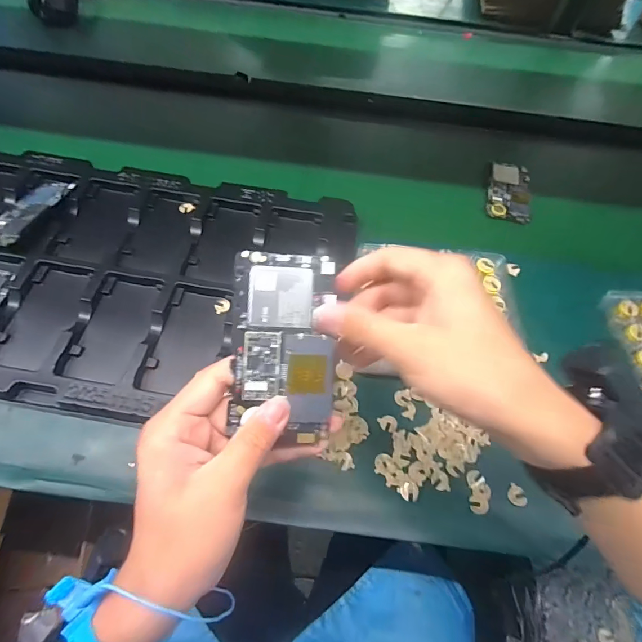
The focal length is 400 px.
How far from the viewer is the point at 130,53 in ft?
3.161

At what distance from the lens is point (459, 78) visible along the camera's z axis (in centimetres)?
95.6

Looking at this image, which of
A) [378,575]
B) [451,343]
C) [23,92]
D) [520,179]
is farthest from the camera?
[23,92]

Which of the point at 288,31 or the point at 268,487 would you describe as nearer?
the point at 268,487

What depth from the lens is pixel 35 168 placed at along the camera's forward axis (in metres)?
0.546

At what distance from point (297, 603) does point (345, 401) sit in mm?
287

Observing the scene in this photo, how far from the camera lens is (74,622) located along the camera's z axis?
223mm

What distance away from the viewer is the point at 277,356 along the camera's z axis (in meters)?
0.264

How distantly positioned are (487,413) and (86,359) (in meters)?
0.402

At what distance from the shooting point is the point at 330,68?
1035 mm

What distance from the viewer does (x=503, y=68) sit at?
0.909 metres

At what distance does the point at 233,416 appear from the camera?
257mm

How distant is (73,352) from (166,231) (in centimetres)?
18.9

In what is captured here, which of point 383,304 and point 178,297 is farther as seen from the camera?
point 178,297

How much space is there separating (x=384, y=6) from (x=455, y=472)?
41.17 inches

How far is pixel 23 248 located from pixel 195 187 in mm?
217

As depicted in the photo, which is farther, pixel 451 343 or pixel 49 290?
pixel 49 290

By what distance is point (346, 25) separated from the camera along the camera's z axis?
3.154ft

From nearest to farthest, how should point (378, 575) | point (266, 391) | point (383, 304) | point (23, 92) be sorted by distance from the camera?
point (266, 391) < point (383, 304) < point (378, 575) < point (23, 92)

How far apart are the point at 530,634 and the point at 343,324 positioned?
18.37 inches

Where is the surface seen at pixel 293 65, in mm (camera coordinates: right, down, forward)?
(-73, -672, 1042)

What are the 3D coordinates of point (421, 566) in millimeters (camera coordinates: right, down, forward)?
(132, 321, 520)

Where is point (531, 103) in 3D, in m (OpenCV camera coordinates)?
(0.500, -0.516, 0.944)
